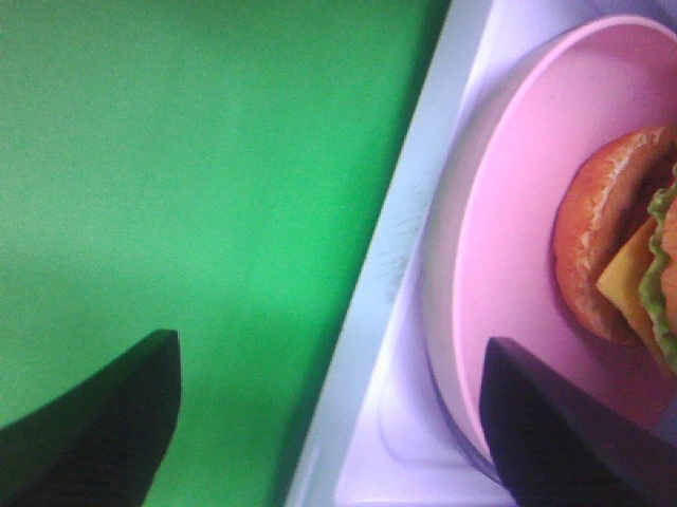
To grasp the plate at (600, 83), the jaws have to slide right.
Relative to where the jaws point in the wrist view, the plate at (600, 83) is 50 mm up.
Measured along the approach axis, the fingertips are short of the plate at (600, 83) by 143 mm.
